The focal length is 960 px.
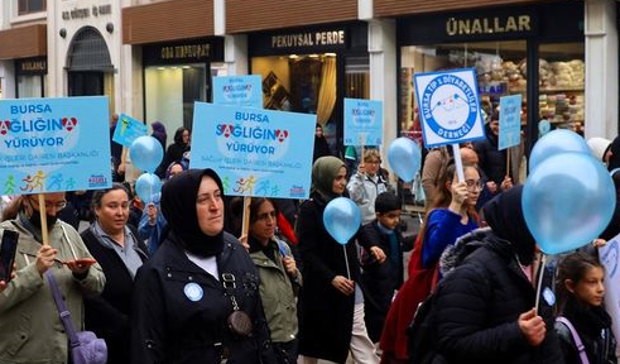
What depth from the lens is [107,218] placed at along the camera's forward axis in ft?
17.0

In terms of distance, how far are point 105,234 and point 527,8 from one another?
484 inches

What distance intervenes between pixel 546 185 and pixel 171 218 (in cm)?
147

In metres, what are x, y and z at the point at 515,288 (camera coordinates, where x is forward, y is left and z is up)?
(3.61, -0.78, -0.41)

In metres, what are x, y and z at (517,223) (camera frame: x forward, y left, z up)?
(3.62, -0.79, -0.16)

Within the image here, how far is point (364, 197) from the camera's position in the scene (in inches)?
396

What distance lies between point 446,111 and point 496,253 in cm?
362

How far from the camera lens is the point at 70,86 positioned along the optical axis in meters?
28.1

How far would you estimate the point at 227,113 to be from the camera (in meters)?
5.68

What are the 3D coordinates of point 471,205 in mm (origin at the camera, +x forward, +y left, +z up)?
(5992, -1017, -147)

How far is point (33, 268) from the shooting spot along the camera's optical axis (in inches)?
178

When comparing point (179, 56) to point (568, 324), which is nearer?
point (568, 324)

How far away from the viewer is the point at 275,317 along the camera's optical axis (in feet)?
17.4

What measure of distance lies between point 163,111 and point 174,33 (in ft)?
8.87

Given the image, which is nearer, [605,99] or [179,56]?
[605,99]

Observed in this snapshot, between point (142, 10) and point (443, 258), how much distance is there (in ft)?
70.1

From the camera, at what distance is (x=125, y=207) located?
5243 mm

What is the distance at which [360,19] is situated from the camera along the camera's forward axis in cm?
1835

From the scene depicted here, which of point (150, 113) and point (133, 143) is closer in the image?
point (133, 143)

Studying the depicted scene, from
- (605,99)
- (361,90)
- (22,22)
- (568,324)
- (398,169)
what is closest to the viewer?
(568,324)

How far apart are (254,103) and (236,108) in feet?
17.5

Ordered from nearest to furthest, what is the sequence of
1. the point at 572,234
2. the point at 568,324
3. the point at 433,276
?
the point at 572,234 < the point at 568,324 < the point at 433,276

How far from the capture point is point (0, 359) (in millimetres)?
4751
